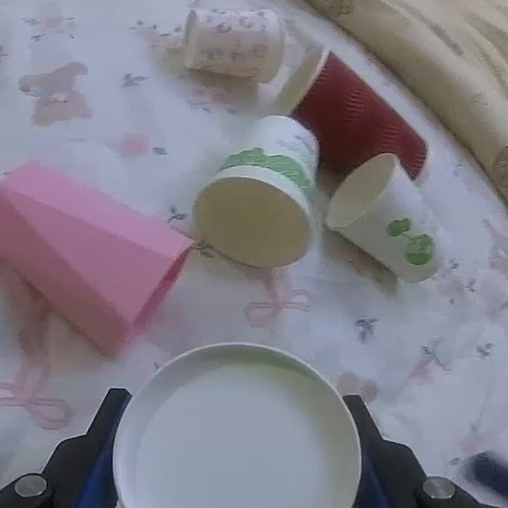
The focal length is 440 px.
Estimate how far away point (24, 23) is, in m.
0.28
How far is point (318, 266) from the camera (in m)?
0.30
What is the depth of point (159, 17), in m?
0.35
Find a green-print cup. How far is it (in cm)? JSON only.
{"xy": [252, 213], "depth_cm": 24.2}
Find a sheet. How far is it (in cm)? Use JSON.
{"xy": [3, 27], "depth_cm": 27.1}
